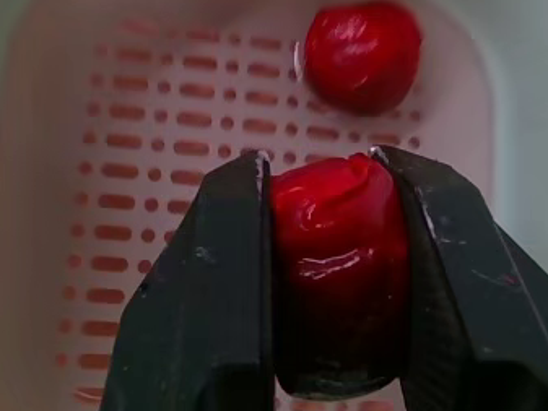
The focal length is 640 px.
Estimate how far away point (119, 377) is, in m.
0.058
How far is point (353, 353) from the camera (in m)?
0.073
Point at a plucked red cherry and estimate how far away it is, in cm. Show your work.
Location: (363, 44)
Edge pixels: (304, 56), (418, 56)
Size in the image = 418 − 304 = 114 px
True size ≈ 3.1 cm
Distance from the camera = focal length × true size ÷ size in the image = 640 × 3.1 ÷ 114 = 17.4 cm
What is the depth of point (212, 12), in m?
0.185
